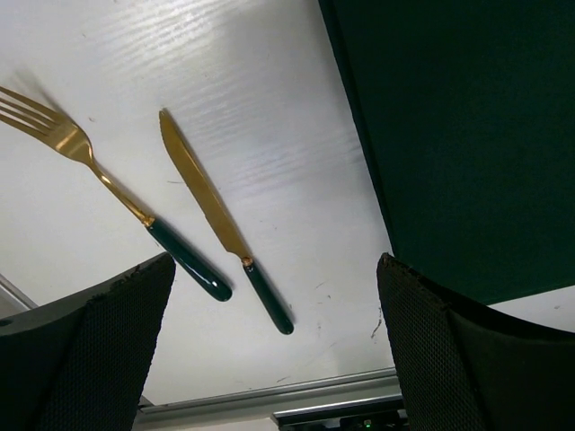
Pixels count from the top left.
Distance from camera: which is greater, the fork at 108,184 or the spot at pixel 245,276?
spot at pixel 245,276
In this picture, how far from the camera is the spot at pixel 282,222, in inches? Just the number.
9.2
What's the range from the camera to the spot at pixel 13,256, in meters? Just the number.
0.259
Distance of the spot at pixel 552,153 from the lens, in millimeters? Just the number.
190
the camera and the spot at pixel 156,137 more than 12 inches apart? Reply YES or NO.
NO
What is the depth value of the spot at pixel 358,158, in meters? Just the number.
0.204
